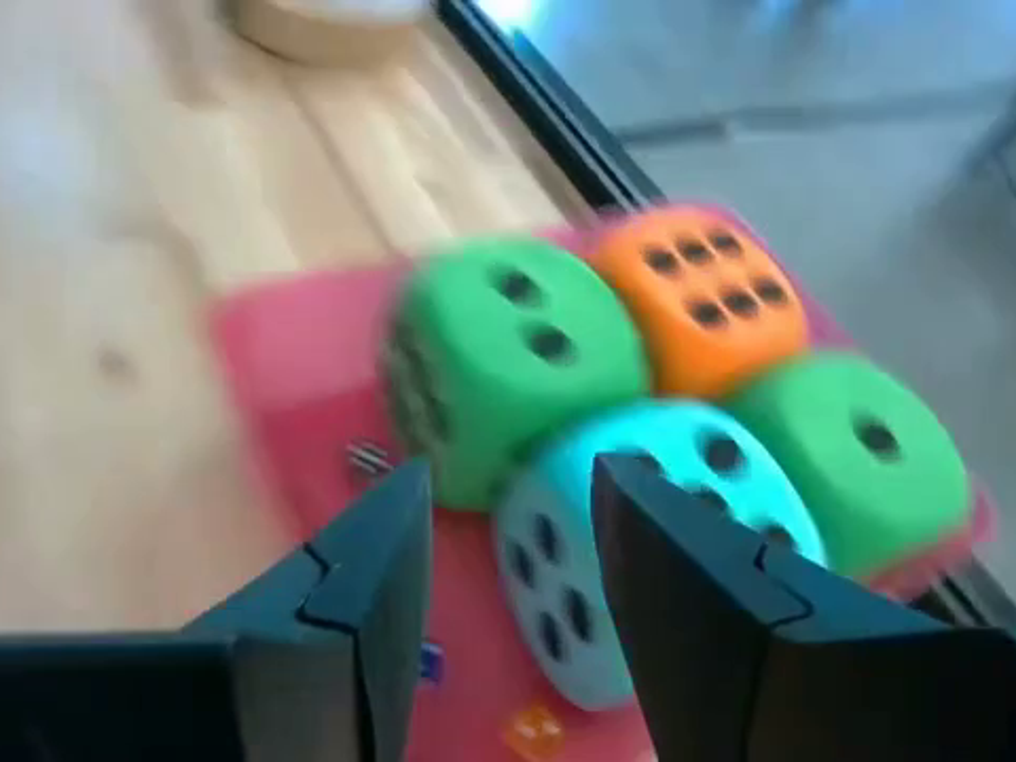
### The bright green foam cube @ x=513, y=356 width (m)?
Looks like 0.098 meters.

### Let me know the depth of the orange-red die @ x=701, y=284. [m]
It's roughly 0.273 meters from the lens.

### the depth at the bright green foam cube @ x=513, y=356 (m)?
I'd estimate 0.230 meters.

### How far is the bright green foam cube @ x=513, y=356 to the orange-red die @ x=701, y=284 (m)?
roughly 0.094 meters

